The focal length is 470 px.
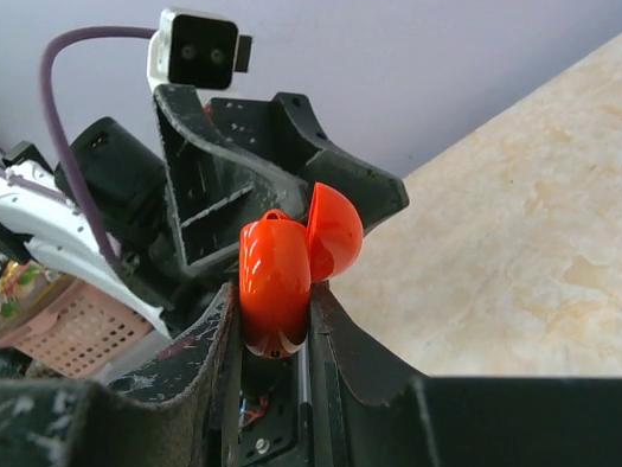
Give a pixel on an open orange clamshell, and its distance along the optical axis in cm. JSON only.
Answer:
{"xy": [275, 281], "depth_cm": 12.3}

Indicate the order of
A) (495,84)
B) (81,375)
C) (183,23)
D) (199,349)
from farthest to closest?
1. (81,375)
2. (495,84)
3. (183,23)
4. (199,349)

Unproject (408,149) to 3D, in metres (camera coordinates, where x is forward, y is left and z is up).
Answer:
(0.723, -0.150, 0.129)

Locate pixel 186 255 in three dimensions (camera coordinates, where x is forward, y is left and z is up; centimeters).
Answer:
(21.2, 5.7, -1.0)

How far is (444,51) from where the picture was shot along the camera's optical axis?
651 millimetres

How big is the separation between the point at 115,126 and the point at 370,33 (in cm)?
44.5

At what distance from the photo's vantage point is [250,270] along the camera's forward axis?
126mm

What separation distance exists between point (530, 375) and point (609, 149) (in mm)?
256

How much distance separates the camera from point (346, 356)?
8.8 cm

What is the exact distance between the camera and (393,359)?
8.7 centimetres

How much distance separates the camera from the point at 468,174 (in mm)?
590

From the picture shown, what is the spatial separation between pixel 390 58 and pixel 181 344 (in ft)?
2.091

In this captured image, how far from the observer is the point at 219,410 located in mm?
85

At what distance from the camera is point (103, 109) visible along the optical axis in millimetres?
672

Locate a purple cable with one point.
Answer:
[46, 80]

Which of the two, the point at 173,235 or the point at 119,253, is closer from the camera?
the point at 173,235

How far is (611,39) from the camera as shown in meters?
0.600

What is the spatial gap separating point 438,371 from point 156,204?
27.3 cm

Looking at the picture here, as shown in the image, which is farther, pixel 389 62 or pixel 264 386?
pixel 389 62
